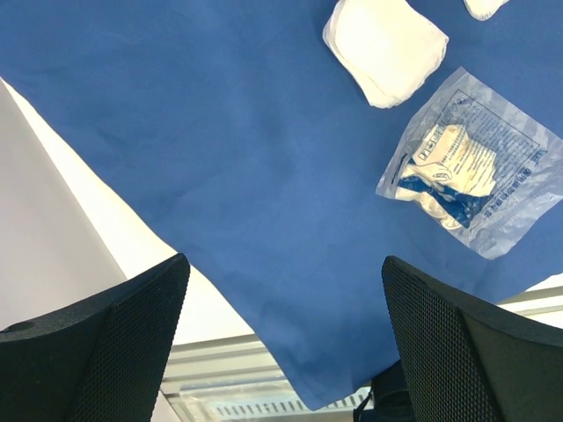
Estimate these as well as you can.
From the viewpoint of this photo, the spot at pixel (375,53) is 8.8 inches away.
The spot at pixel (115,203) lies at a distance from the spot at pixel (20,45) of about 5.8 inches.
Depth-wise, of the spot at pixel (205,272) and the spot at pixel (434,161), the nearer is the spot at pixel (434,161).
